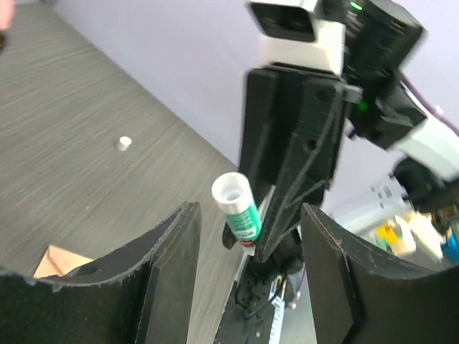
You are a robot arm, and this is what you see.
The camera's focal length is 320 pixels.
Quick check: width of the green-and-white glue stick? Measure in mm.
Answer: 17 millimeters
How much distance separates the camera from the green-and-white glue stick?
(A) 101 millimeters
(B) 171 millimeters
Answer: (B)
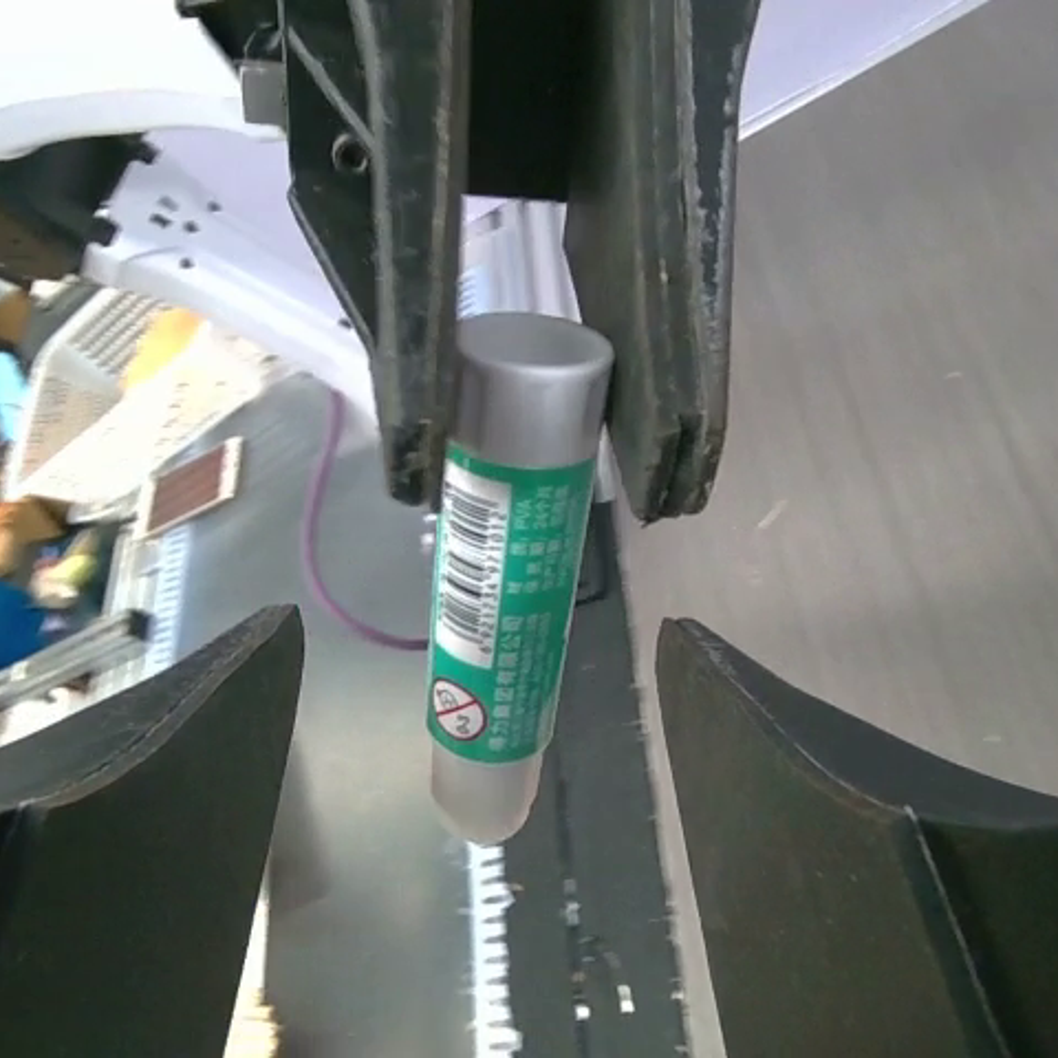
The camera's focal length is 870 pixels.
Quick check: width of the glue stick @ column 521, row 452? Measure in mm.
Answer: 17 millimeters
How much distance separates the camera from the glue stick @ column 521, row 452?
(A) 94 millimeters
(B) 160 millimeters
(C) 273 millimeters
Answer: (A)
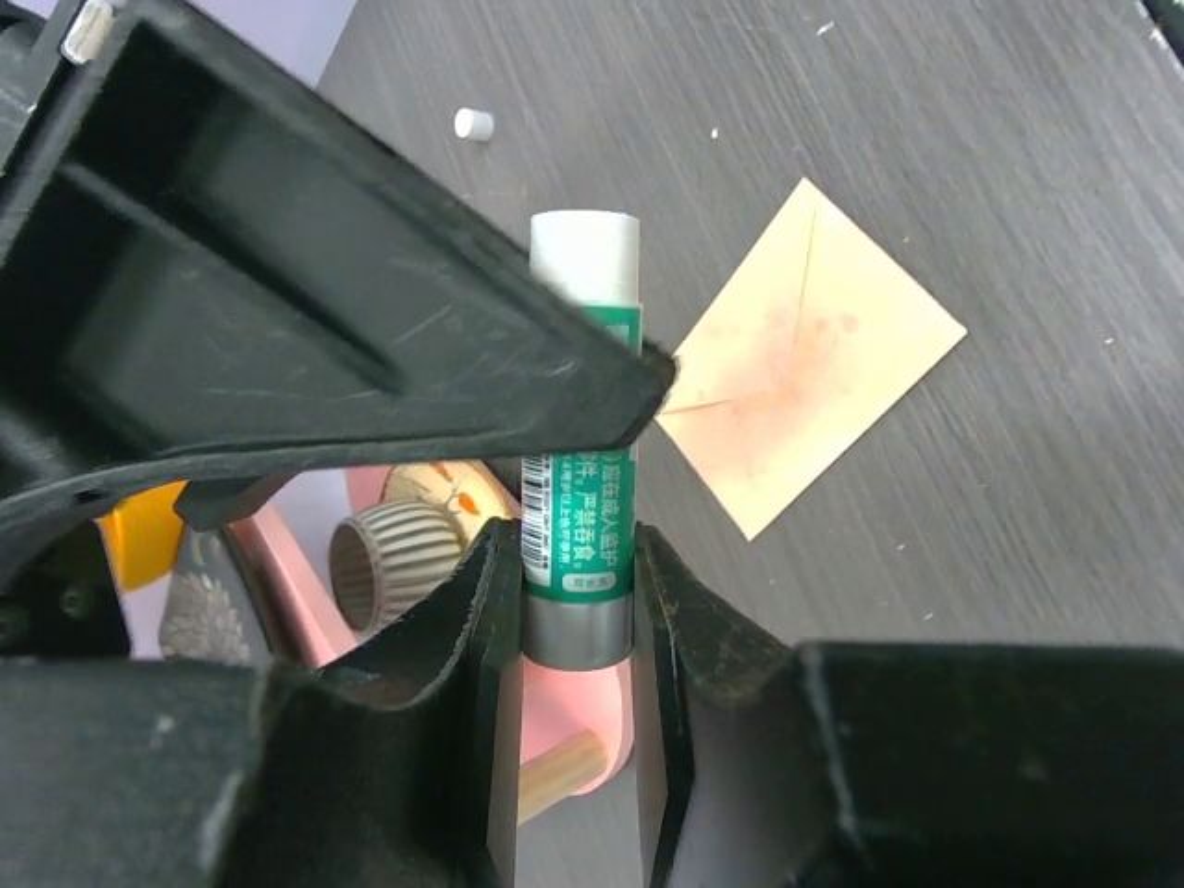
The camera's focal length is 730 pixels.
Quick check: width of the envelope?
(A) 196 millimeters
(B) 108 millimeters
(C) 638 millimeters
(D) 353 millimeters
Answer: (B)
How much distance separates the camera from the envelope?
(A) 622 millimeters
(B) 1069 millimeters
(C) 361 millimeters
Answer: (C)
